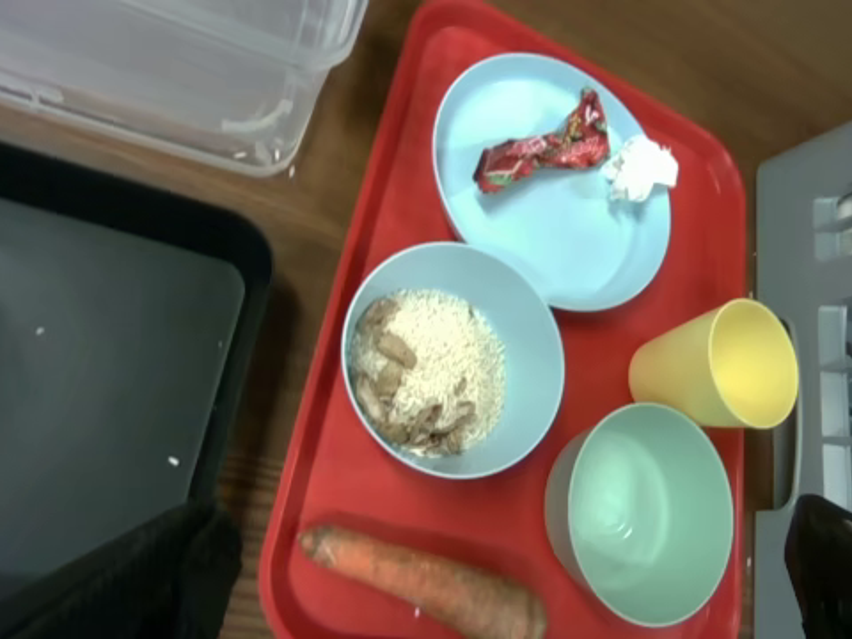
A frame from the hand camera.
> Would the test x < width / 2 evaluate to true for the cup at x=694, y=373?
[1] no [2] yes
1
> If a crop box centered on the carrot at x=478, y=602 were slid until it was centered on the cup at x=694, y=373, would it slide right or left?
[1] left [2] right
2
